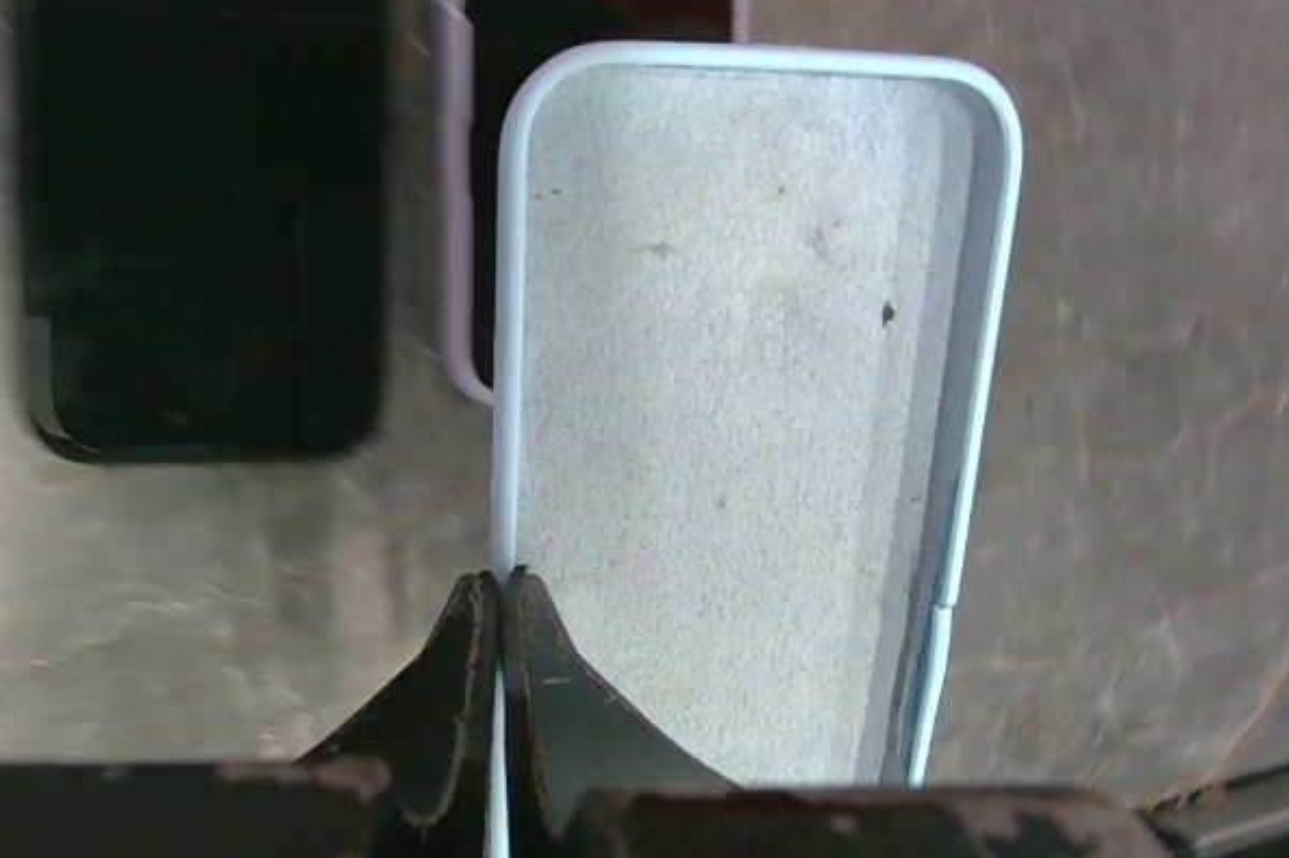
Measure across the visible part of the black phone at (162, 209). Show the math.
Real size ≈ 7.3 cm
Endpoints: (20, 209), (383, 209)
Size in the image = 383 - 20 = 363 px
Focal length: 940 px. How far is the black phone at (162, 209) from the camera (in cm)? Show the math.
Depth = focal length × real size / size in the image = 940 × 7.3 / 363 = 18.9 cm
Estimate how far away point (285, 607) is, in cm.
22.4
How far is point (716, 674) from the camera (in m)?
0.157
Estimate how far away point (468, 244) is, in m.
0.213
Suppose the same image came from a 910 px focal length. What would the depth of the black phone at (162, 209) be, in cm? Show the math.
Depth = focal length × real size / size in the image = 910 × 7.3 / 363 = 18.3 cm
